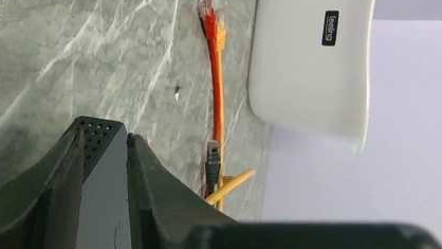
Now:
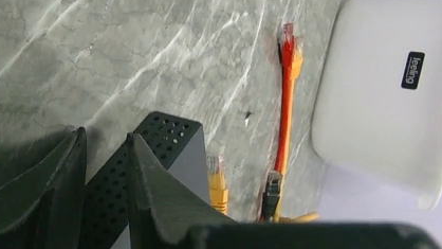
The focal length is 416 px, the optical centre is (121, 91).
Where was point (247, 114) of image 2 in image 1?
[177, 89]
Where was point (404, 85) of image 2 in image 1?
[324, 42]
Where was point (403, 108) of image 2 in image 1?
[326, 64]
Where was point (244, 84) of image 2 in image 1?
[169, 60]
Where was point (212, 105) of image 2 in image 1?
[136, 85]
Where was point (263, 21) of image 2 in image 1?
out of view
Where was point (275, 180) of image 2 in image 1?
[214, 149]
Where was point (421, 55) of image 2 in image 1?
[336, 13]
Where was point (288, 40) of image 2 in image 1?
[208, 14]
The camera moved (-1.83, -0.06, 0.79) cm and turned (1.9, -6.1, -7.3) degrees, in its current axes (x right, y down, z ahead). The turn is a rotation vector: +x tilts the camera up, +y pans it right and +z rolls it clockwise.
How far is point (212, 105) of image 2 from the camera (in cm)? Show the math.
Same point in image 1: (136, 85)
Lens distortion: small
With the camera's turn undone = (136, 85) rotated by (-1.9, 6.1, 7.3) degrees = (180, 104)
Disparity in x = 180 − 212 = -32 px
Pixels from centre = 180 − 121 = 59 px
Depth = (focal length × move right − pixels from centre × move ahead) / disparity = (416 × (-1.83) − 59 × 0.79) / (-32) = (-761.28 − 46.61) / (-32) = -807.89 / (-32) = 25.2 cm
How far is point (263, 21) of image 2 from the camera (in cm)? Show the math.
Same point in image 1: out of view, so can't triangulate
Depth ≈ 30.6 cm
